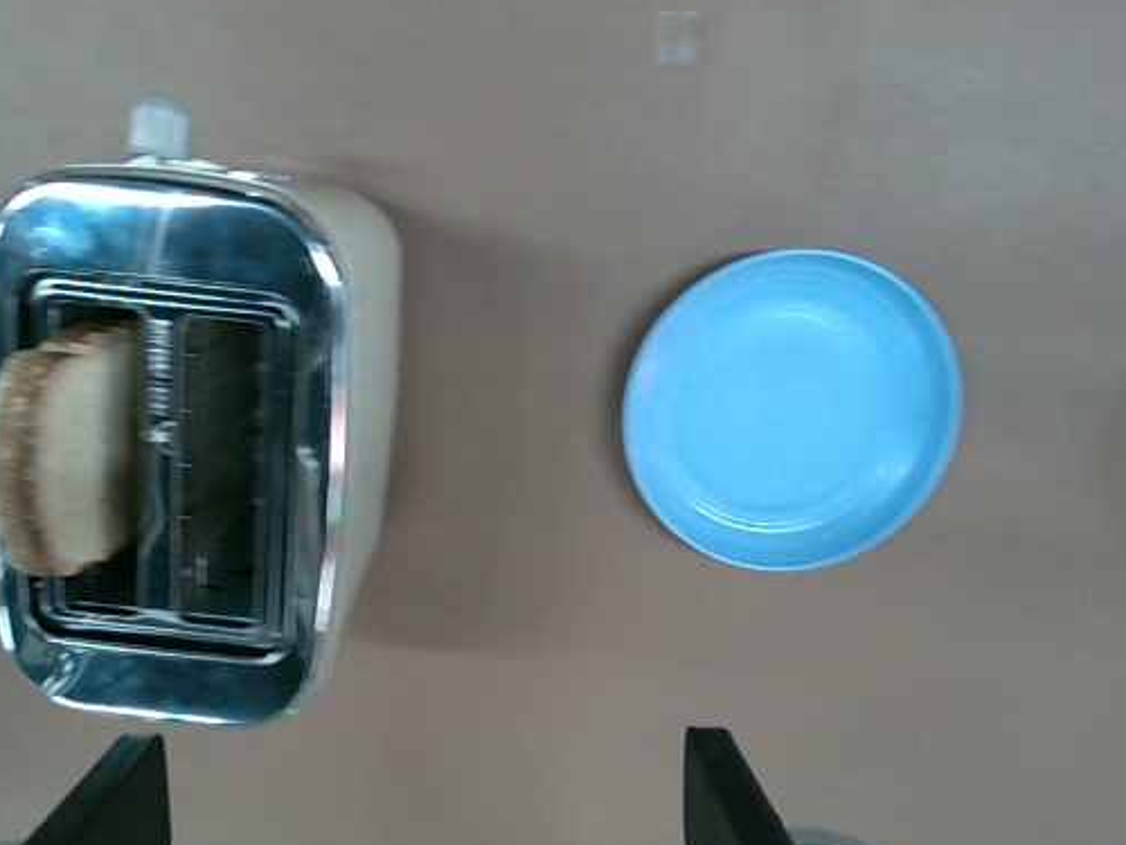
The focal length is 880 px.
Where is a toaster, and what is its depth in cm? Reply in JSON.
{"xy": [251, 278], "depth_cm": 34.5}
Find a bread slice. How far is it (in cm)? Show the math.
Pixel: (61, 442)
Edge pixels: (59, 576), (62, 332)
Apparent span = sqrt((62 - 59)^2 + (576 - 332)^2) = 244 px
Physical span ≈ 9.8 cm
Distance from the camera = focal length * physical span / apparent span = 880 * 9.8 / 244 = 35.3 cm
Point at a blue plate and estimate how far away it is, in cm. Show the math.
Pixel: (791, 395)
Edge pixels: (624, 410), (960, 410)
Apparent span = 960 - 624 = 336 px
Physical span ≈ 20.1 cm
Distance from the camera = focal length * physical span / apparent span = 880 * 20.1 / 336 = 52.6 cm
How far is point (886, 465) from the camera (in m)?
0.54
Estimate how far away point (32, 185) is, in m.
0.34
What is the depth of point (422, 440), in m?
0.55
